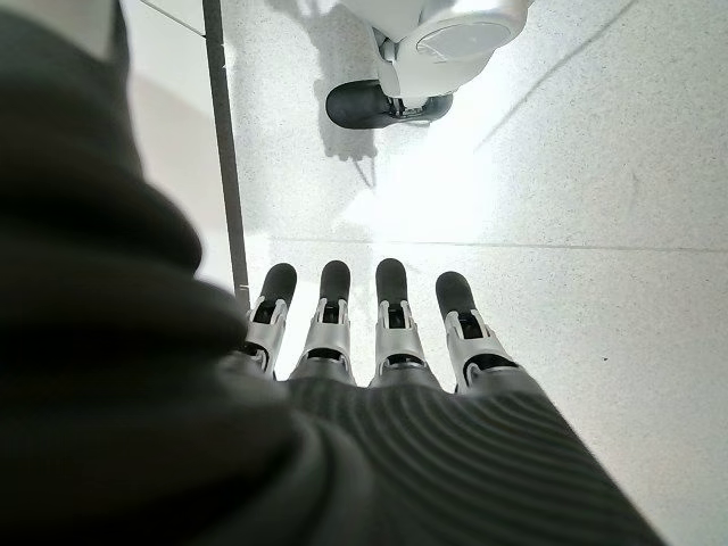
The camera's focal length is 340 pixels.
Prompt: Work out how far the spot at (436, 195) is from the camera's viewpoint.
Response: approximately 51 centimetres

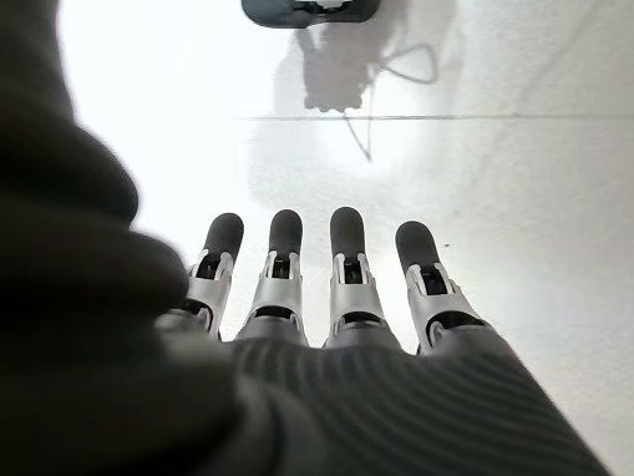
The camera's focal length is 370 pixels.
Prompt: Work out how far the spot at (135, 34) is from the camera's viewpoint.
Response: approximately 51 centimetres

